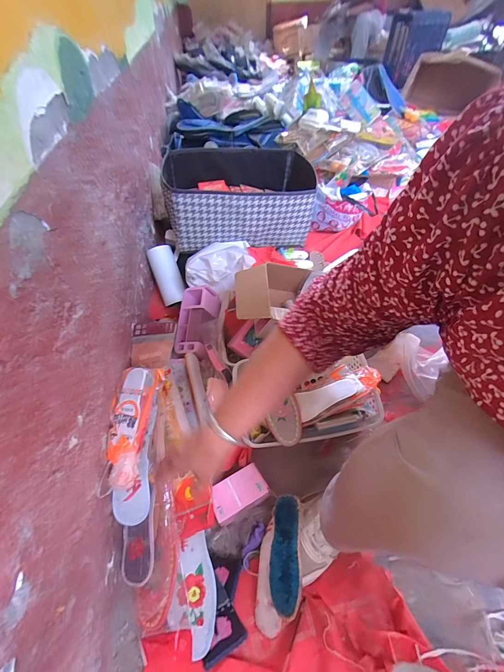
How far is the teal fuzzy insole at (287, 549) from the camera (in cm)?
49.8
